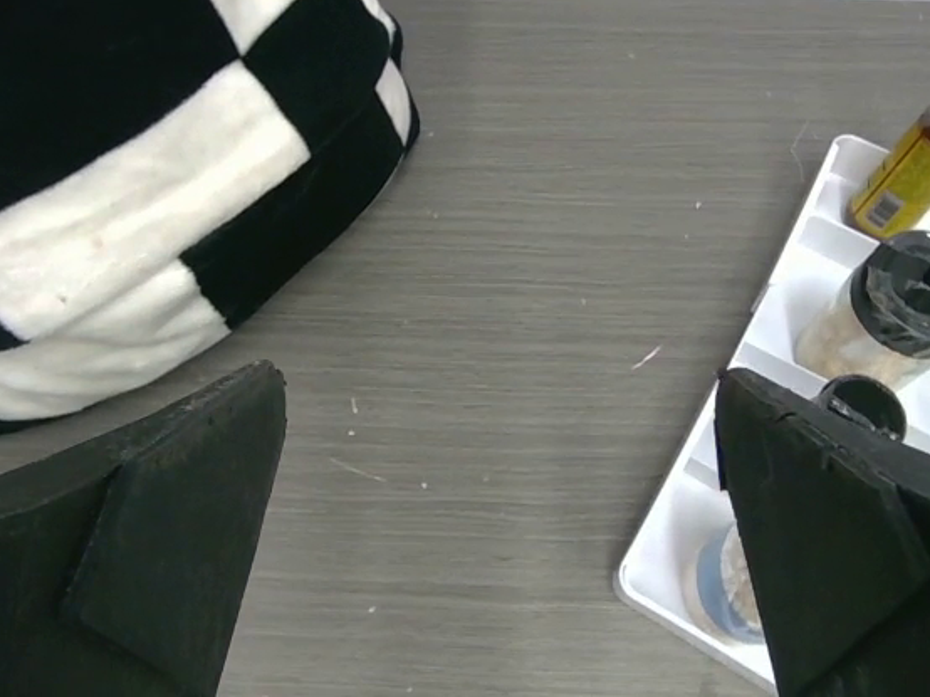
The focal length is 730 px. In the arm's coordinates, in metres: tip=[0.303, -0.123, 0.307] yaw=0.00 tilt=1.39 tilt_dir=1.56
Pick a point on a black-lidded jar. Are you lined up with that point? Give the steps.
Black-lidded jar: at (912, 306)
Spot straight below the gripper: (496, 591)
Error right in the picture ~ 0.203 m
Error up in the picture ~ 0.112 m
Picture right, in the arm's axes = (cos(yaw), sin(yaw)) = (cos(0.00), sin(0.00)) = (1.000, 0.000)
Picture up, in the arm's axes = (-sin(yaw), cos(yaw)) = (0.000, 1.000)
Move = error right * picture right + error up * picture up = 0.203 * (1.000, 0.000) + 0.112 * (0.000, 1.000) = (0.203, 0.112) m
Target = tip + move = (0.303, -0.123) + (0.203, 0.112) = (0.506, -0.011) m
Length of the move = sqrt(0.203**2 + 0.112**2) = 0.232 m
Lined up (within 0.02 m)? 0.232 >= 0.02, so no
